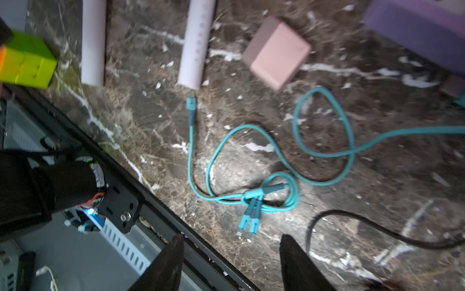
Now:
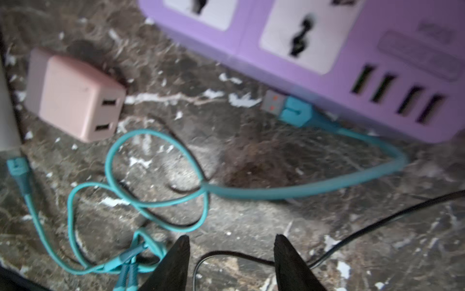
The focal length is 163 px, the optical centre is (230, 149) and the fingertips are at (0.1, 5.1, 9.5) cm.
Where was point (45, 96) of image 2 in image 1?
[264, 49]
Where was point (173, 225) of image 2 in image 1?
[305, 177]
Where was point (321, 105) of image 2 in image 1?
out of view
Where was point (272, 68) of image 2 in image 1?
out of view
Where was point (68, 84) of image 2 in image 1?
[287, 43]
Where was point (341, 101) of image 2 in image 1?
out of view
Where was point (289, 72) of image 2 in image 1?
out of view
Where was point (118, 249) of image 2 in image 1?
[243, 188]
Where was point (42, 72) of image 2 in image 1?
[270, 32]
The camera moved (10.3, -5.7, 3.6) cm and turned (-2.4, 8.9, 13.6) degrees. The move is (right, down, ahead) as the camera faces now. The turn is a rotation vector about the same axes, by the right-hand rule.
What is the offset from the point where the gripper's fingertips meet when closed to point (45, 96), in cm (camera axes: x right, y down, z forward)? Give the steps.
Match in image 1: (264, 49)
Lens distortion: small
With the camera's turn undone = (264, 49) rotated by (2.4, -8.9, -13.6) degrees = (213, 38)
Parallax in x = 213 - 45 = 168 px
Pixels from centre = 213 - 230 = -17 px
Depth = (focal length * move right - pixels from centre * move ahead) / parallax = (163 * 10.3 - (-17) * 3.6) / 168 = (1678.9 - (-61.2)) / 168 = 1740.1 / 168 = 10.4 cm
Right of the camera ~ -11.9 cm
Down from the camera ~ -3.2 cm
Offset = (right, down, depth) - fingertips = (-11.9, -3.2, 10.4) - (0.1, 5.1, 9.5) = (-12.0, -8.3, 0.9) cm
Between the fingers? no
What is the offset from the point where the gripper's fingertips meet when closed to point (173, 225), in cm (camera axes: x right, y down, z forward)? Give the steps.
Match in image 1: (305, 177)
Lens distortion: small
With the camera's turn undone = (305, 177) rotated by (2.4, -8.9, -13.6) degrees = (279, 154)
Parallax in x = 279 - 173 = 106 px
Pixels from centre = 279 - 230 = 49 px
Depth = (focal length * move right - pixels from centre * move ahead) / parallax = (163 * 10.3 - 49 * 3.6) / 106 = (1678.9 - 176.4) / 106 = 1502.5 / 106 = 14.2 cm
Right of the camera ~ -5.0 cm
Down from the camera ~ 6.1 cm
Offset = (right, down, depth) - fingertips = (-5.0, 6.1, 14.2) - (0.1, 5.1, 9.5) = (-5.1, 1.0, 4.7) cm
Between the fingers? no
